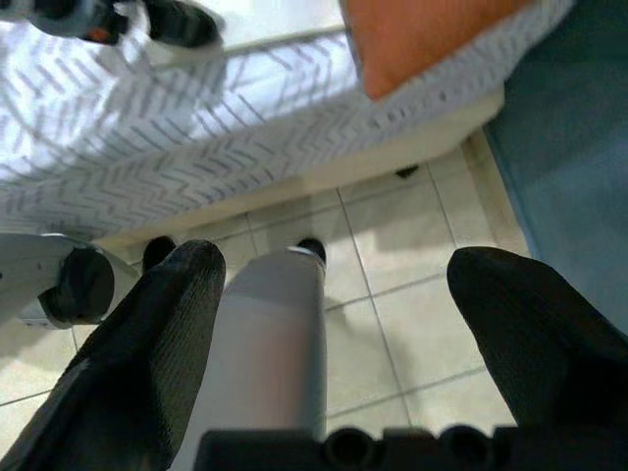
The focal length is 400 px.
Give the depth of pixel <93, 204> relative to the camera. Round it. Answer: ~41 cm
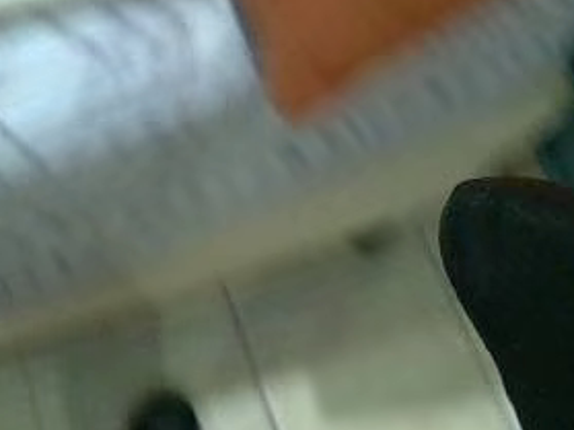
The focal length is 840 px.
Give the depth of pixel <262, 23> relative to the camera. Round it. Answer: ~27 cm
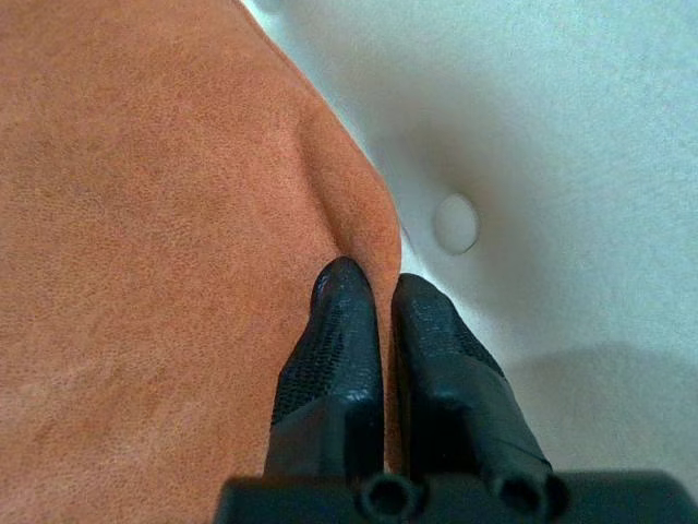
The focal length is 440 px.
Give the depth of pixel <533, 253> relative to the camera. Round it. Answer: ~12 cm
